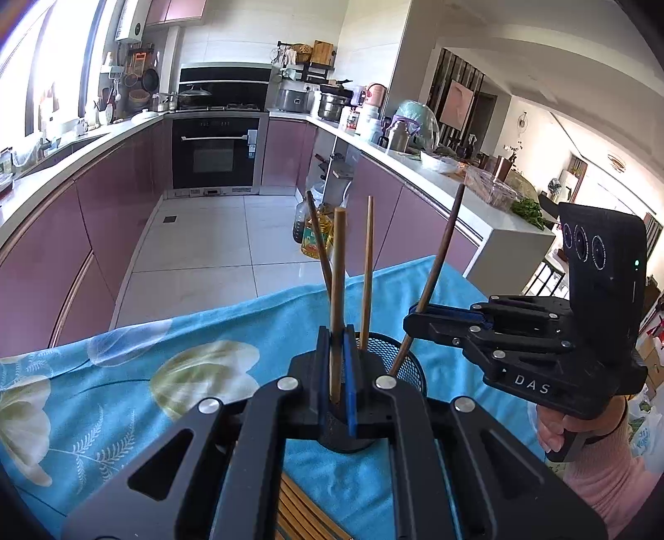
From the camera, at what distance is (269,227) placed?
188.9 cm

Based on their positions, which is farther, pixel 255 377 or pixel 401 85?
pixel 401 85

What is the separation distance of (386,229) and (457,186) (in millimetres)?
358

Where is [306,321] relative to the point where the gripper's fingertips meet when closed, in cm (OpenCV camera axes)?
(-3.5, 3.4, 19.5)

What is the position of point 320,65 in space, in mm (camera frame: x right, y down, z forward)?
(-138, -2089, 2025)

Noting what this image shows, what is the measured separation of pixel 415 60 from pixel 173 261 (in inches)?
81.50

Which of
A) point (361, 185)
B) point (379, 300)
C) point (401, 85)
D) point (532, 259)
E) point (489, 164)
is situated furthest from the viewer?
point (489, 164)

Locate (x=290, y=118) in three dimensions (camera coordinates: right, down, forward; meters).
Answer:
(-0.367, -1.273, 1.879)

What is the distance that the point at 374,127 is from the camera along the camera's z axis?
125.4 cm

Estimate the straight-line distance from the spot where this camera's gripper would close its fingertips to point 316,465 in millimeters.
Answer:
165

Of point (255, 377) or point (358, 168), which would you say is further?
point (358, 168)

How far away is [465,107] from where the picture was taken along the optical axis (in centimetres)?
288.2

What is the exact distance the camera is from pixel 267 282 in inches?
56.31

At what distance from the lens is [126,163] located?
98.0cm

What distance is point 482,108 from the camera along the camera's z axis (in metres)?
3.101

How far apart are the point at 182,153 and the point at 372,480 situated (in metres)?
2.362

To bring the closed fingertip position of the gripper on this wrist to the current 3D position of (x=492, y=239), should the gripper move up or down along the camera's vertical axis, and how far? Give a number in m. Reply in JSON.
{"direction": "up", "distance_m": 0.115}

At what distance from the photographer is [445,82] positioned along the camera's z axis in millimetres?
2582

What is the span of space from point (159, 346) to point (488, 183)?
38.96 inches

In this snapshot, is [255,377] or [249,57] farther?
[249,57]

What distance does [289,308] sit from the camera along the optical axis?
33.3 cm

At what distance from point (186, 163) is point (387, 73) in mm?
1760

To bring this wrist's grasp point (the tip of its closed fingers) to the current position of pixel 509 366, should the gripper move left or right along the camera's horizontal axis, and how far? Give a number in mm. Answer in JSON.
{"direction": "right", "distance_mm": 88}

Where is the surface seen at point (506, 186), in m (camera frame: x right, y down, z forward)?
(0.638, -0.303, 0.755)

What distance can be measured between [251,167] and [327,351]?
7.562 ft

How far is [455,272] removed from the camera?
50.7 centimetres

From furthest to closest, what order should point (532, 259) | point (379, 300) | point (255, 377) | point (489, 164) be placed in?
point (489, 164) > point (532, 259) > point (379, 300) > point (255, 377)
